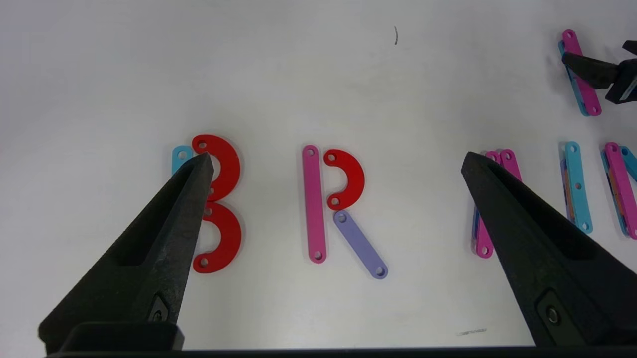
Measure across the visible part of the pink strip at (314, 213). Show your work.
Actual span ≈ 13.1 cm
Endpoints: (310, 144), (318, 263)
Span in pixels = √((318 - 310)² + (263 - 144)²) = 119 px
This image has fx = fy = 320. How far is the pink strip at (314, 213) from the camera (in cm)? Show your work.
Depth = focal length · actual span / span in pixels = 320 · 13.1 / 119 = 35.2 cm
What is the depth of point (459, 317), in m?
0.36
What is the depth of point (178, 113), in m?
0.35
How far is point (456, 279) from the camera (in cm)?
36.5
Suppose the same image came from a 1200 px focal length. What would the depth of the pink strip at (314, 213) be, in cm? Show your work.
Depth = focal length · actual span / span in pixels = 1200 · 13.1 / 119 = 132.1 cm
